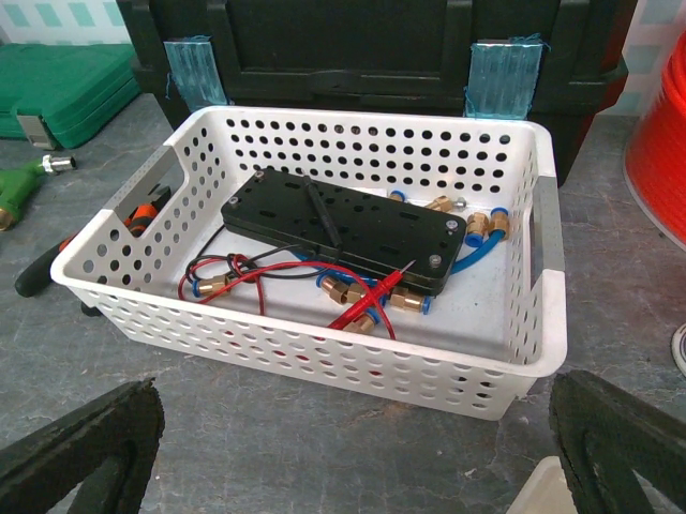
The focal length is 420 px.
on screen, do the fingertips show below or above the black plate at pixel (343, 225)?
below
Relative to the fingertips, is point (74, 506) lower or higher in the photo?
lower
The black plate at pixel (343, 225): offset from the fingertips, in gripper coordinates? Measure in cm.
0.3 left, 5.4 down, 23.2 forward
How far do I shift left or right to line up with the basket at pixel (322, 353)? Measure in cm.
1.3 left
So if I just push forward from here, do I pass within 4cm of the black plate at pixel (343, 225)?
no
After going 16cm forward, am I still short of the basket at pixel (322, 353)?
no
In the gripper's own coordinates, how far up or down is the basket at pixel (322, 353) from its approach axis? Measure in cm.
7.9 down
